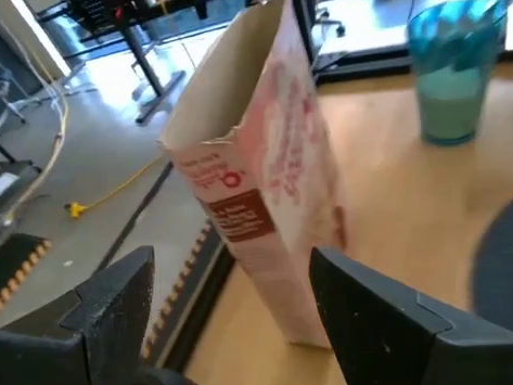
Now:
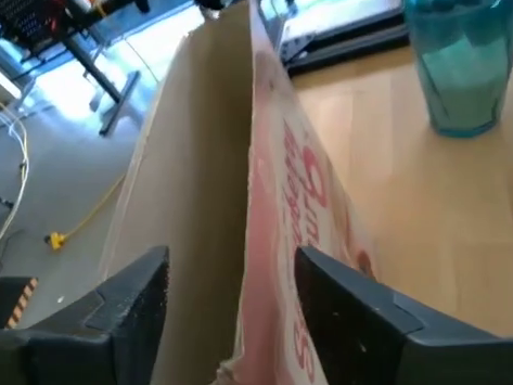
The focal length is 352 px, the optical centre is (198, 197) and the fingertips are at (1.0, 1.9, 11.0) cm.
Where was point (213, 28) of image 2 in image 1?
[260, 11]
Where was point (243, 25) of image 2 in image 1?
[279, 8]
